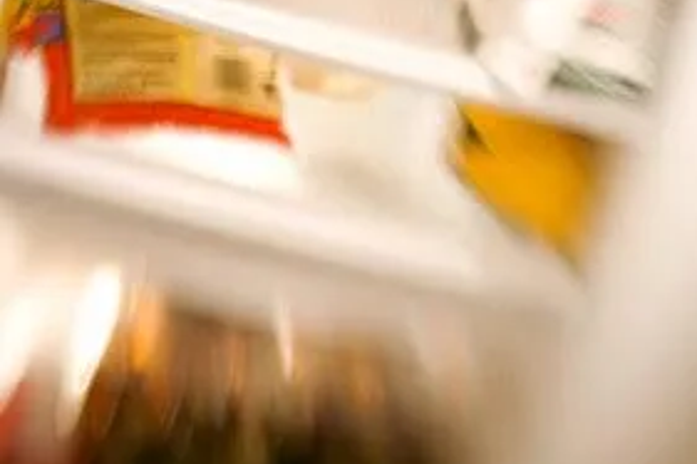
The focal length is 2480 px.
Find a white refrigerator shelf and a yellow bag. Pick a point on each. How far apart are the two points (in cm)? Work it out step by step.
White refrigerator shelf: at (306, 28), depth ~ 151.8 cm
Yellow bag: at (529, 172), depth ~ 165.3 cm
Difference in the image plane ~ 16.8 cm
Depth difference = 165.3 - 151.8 = 13.5 cm
Straight-line distance = sqrt(difference in the image plane**2 + depth difference**2) = sqrt(16.8**2 + 13.5**2) = 21.6 cm
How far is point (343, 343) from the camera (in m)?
1.644
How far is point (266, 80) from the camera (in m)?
1.674
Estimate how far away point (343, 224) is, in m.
1.562
